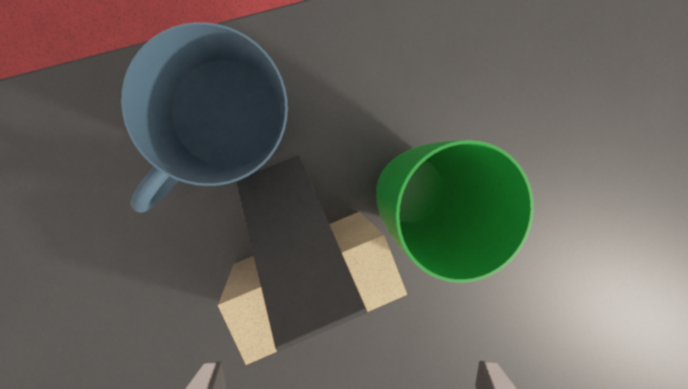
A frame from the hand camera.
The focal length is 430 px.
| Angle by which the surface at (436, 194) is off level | 0 deg |
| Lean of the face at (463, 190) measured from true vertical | 11 deg |
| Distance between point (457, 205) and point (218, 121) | 19.4cm |
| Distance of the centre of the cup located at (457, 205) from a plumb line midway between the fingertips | 9.0cm |
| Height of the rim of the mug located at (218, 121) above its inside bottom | 9.0cm |
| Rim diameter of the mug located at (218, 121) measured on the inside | 8.5cm |
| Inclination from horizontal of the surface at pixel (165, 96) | 87 deg |
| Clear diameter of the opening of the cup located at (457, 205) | 7.9cm |
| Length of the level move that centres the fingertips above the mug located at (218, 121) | 11.4cm |
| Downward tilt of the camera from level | 79 deg |
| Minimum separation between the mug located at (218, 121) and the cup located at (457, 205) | 7.1cm |
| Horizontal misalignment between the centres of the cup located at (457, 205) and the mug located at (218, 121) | 15.6cm |
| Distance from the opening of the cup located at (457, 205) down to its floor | 10.9cm |
